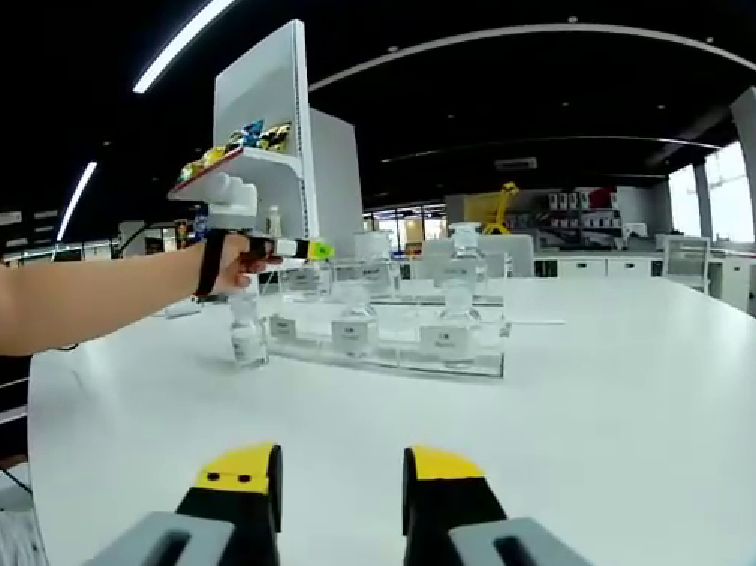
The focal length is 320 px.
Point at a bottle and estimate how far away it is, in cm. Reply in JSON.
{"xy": [357, 325], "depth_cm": 36.3}
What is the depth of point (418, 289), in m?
0.368
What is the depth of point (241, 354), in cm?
37.4
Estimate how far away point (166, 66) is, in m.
1.716
